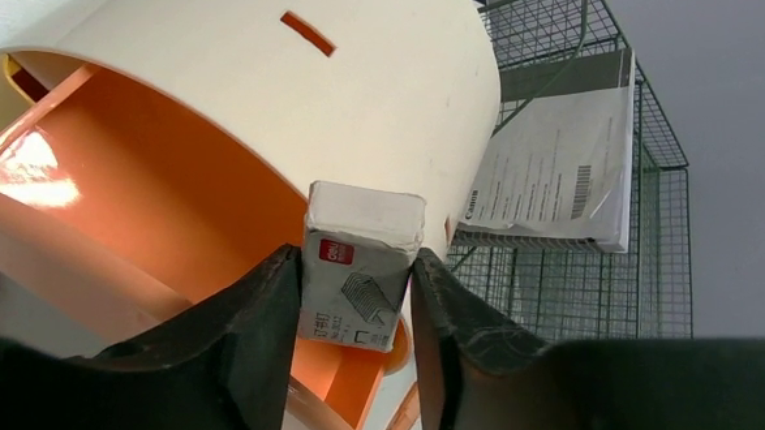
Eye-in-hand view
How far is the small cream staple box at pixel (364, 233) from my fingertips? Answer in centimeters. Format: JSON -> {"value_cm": 2.3}
